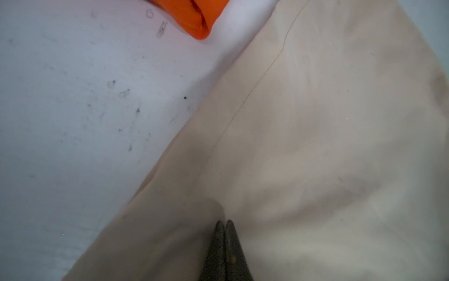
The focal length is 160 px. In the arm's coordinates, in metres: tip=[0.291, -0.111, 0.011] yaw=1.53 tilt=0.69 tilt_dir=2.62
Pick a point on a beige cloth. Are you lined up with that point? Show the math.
Beige cloth: at (307, 151)
Going straight down, the gripper lands at: (220, 226)
Error right in the image ≈ 0.060 m
Error up in the image ≈ 0.042 m
Image right, in the arm's axes = (cos(yaw), sin(yaw)) = (cos(1.53), sin(1.53)) = (0.041, 0.999)
Image up, in the arm's axes = (-sin(yaw), cos(yaw)) = (-0.999, 0.041)
Move = error right × image right + error up × image up = 0.060 × (0.041, 0.999) + 0.042 × (-0.999, 0.041) = (-0.039, 0.062) m
Target = tip + move = (0.291, -0.111) + (-0.039, 0.062) = (0.252, -0.049) m
Distance to move = √((-0.039)² + 0.062²) = 0.073 m
Lined up (within 0.02 m)? 0.073 ≥ 0.02, so no
